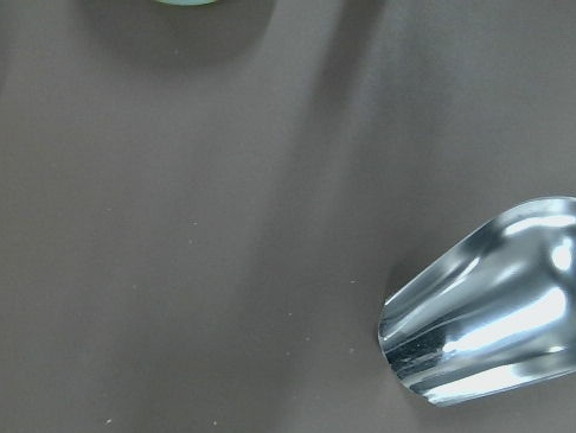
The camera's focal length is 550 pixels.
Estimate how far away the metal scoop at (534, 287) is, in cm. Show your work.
Actual size ≈ 10.0 cm
Opposite edges: (511, 208), (560, 377)
Apparent size = √((560 - 511)² + (377 - 208)²) = 176 px
Depth = focal length · actual size / apparent size = 550 · 10.0 / 176 = 31.2 cm
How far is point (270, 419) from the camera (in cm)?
33.2
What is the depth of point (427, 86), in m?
0.356
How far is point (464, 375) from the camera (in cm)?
31.9
